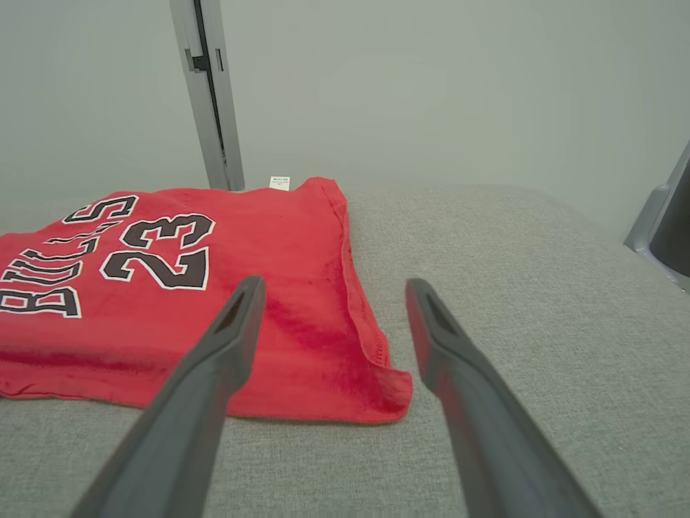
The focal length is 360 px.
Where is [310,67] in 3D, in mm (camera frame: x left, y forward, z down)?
(61, 633, -346)

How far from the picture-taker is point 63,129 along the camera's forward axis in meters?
0.641

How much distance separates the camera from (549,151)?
2.544ft

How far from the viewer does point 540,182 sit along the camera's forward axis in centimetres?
81.4

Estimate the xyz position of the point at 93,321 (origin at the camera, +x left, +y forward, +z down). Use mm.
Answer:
(169, 226, 42)

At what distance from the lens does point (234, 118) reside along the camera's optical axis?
2.189 feet

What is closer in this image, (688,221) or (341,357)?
(341,357)

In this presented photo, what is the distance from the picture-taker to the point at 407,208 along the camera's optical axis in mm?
409

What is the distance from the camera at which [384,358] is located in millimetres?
207

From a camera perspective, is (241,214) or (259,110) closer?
(241,214)

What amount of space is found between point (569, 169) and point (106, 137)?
975 millimetres

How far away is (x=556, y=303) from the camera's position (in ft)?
0.944

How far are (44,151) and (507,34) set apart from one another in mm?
912

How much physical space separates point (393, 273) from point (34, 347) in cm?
25.5

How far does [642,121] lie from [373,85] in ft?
1.902

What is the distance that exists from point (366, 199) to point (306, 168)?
13.74 inches

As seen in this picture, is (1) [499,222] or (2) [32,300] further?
(1) [499,222]

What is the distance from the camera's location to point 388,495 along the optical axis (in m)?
0.172

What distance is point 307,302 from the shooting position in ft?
0.806

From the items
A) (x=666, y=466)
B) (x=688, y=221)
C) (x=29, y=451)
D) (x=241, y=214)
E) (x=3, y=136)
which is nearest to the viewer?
(x=29, y=451)

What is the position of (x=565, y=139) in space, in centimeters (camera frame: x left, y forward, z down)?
(-46.0, 76.2, -25.1)

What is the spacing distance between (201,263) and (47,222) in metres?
0.220

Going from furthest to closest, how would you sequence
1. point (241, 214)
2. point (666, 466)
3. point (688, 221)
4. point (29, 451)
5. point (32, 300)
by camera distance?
point (688, 221)
point (241, 214)
point (32, 300)
point (666, 466)
point (29, 451)
